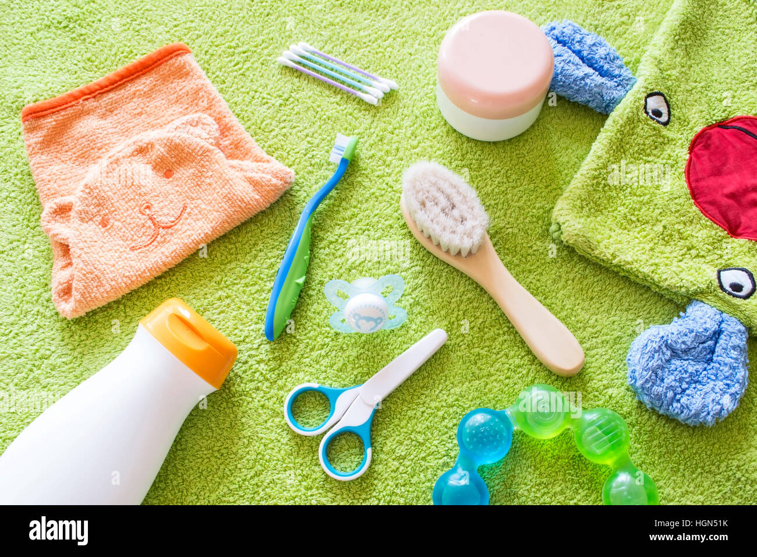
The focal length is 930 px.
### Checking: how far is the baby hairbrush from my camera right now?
0.555 m

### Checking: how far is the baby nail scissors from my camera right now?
0.535 m

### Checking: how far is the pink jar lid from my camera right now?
0.554 m

